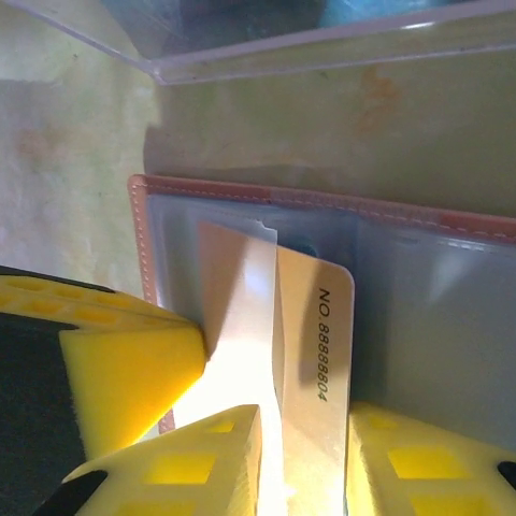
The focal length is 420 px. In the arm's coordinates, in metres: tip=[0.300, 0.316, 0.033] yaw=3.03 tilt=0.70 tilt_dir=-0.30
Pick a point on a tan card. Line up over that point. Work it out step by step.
Tan card: pixel (317, 344)
Where the gripper would land: (308, 415)
Offset right in the picture ≈ 0.002 m
Offset up in the picture ≈ 0.018 m
Picture right, in the arm's axes = (cos(yaw), sin(yaw)) = (cos(3.03), sin(3.03)) = (-0.994, 0.111)
Picture up, in the arm's axes = (-sin(yaw), cos(yaw)) = (-0.111, -0.994)
Move = offset right · picture right + offset up · picture up = 0.002 · (-0.994, 0.111) + 0.018 · (-0.111, -0.994) = (-0.004, -0.018) m
Target = tip + move = (0.300, 0.316) + (-0.004, -0.018) = (0.296, 0.298) m
Length of the move = √((-0.004)² + (-0.018)²) = 0.018 m
Already lined up (within 0.02 m)? 0.018 < 0.02, so yes
